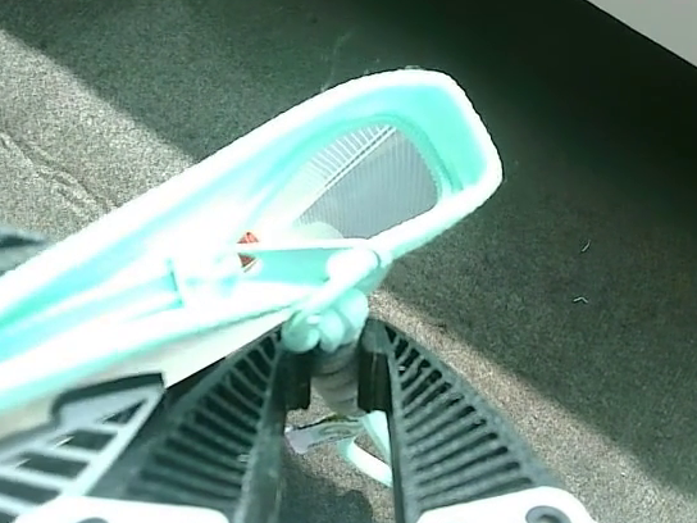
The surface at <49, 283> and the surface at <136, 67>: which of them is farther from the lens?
My answer is the surface at <136, 67>.
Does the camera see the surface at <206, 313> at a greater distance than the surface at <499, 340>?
no
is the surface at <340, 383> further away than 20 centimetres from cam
no
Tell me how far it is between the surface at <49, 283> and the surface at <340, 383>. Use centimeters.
Just about 6.1 centimetres.
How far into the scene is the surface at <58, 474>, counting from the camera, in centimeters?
The depth is 9.4 centimetres.
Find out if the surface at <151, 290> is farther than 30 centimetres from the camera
no
